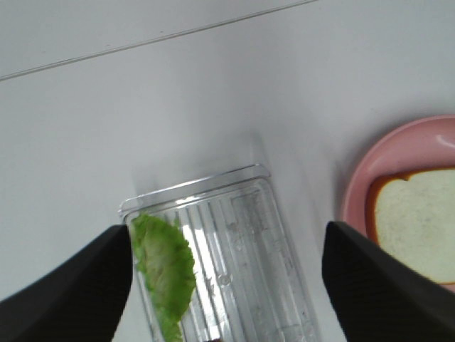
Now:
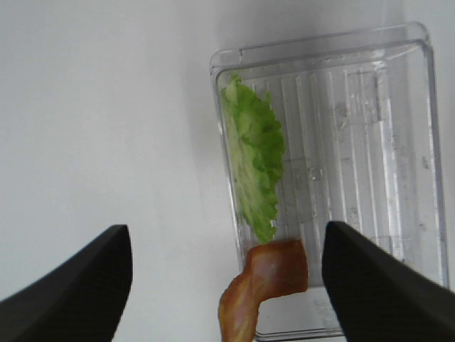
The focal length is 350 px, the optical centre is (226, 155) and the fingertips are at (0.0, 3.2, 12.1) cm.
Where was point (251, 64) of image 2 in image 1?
[151, 205]
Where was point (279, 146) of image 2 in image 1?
[189, 261]
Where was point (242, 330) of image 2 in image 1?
out of view
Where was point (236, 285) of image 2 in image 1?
out of view
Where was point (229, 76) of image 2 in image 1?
[138, 214]
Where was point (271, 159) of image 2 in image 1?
[184, 272]
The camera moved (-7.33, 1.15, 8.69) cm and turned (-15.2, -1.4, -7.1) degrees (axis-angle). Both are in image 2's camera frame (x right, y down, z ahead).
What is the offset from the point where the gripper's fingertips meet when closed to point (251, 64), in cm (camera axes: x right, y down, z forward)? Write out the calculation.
Same point in image 1: (151, 205)
Lens distortion: small
With the camera's turn undone = (151, 205) rotated by (15.2, 1.4, 7.1) degrees = (160, 103)
Shift in x = 160 - 251 = -91 px
Pixels from centre = 160 - 226 = -66 px
Depth = (focal length · move right - pixels from centre · move ahead) / shift = (350 · (-7.33) - (-66) · 8.69) / (-91) = (-2565.5 - (-573.54)) / (-91) = -1991.96 / (-91) = 21.9 cm
Right of the camera = (x - centre x) · depth / focal length = (251 - 226) · 21.9 / 350 = 1.6 cm
Down from the camera = (y - centre y) · depth / focal length = (64 - 155) · 21.9 / 350 = -5.7 cm
From the fingertips = (right, down, depth) - fingertips = (1.6, -5.7, 21.9) - (0.0, 3.2, 12.1) = (1.6, -8.9, 9.8) cm
Would closing now pinch that exact spot? no
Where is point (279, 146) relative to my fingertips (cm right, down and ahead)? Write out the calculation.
Same point in image 1: (189, 261)
Lens distortion: small
With the camera's turn undone = (189, 261) rotated by (15.2, 1.4, 7.1) degrees = (192, 161)
Shift in x = 192 - 279 = -87 px
Pixels from centre = 192 - 226 = -34 px
Depth = (focal length · move right - pixels from centre · move ahead) / shift = (350 · (-7.33) - (-34) · 8.69) / (-87) = (-2565.5 - (-295.46)) / (-87) = -2270.04 / (-87) = 26.1 cm
Right of the camera = (x - centre x) · depth / focal length = (279 - 226) · 26.1 / 350 = 4.0 cm
Down from the camera = (y - centre y) · depth / focal length = (146 - 155) · 26.1 / 350 = -0.7 cm
From the fingertips = (right, down, depth) - fingertips = (4.0, -0.7, 26.1) - (0.0, 3.2, 12.1) = (4.0, -3.9, 14.0) cm
Would closing now pinch that exact spot? no
